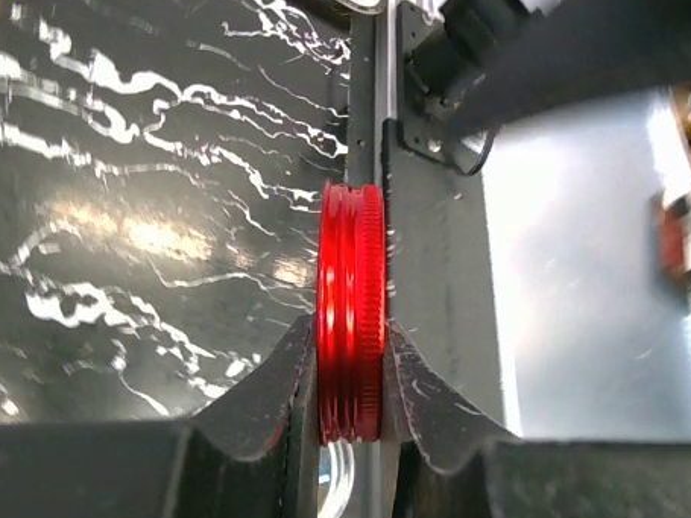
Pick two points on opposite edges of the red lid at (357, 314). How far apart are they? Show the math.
Actual size ≈ 1.5 cm
Edge pixels: (316, 314), (386, 314)
Apparent size = 386 - 316 = 70 px
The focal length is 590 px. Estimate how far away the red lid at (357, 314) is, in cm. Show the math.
Depth = focal length * actual size / apparent size = 590 * 1.5 / 70 = 12.6 cm
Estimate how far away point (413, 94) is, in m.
0.580
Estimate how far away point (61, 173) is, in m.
0.361
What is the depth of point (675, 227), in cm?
79.8
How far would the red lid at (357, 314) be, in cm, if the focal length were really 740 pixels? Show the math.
Depth = focal length * actual size / apparent size = 740 * 1.5 / 70 = 15.9 cm
